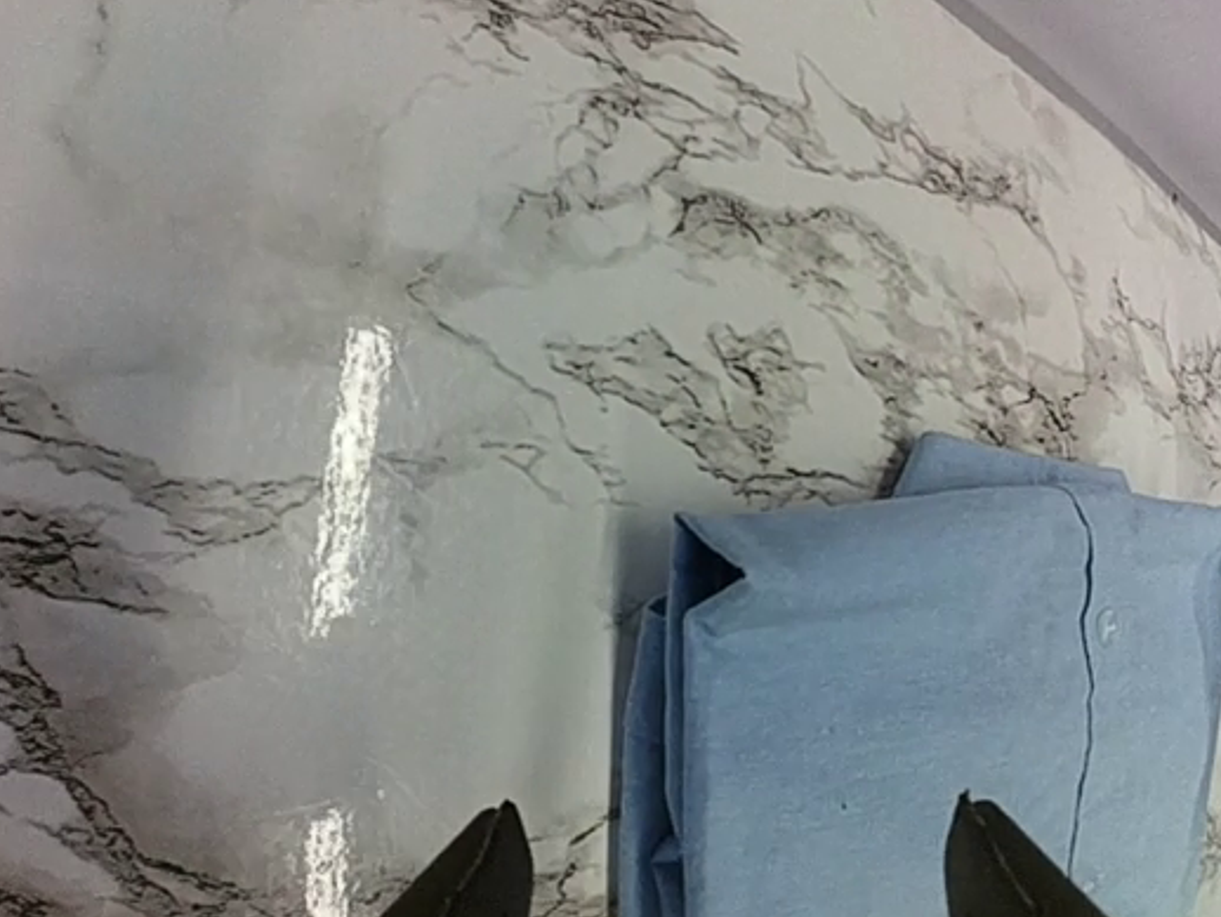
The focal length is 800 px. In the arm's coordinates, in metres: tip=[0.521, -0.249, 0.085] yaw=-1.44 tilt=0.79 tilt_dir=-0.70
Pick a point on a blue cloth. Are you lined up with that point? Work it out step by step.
Blue cloth: at (1002, 632)
Where the gripper would land if lowered vertically: (522, 718)
Offset right in the image: about 0.119 m
Offset up in the image: about 0.008 m
Image right, in the arm's axes = (cos(yaw), sin(yaw)) = (cos(-1.44), sin(-1.44)) = (0.130, -0.991)
Image up, in the arm's axes = (-sin(yaw), cos(yaw)) = (0.991, 0.130)
Move = offset right * image right + offset up * image up = 0.119 * (0.130, -0.991) + 0.008 * (0.991, 0.130) = (0.023, -0.117) m
Target = tip + move = (0.521, -0.249) + (0.023, -0.117) = (0.544, -0.366) m
Length of the move = sqrt(0.023^2 + (-0.117)^2) = 0.119 m
Lined up (within 0.02 m)? 0.119 >= 0.02, so no
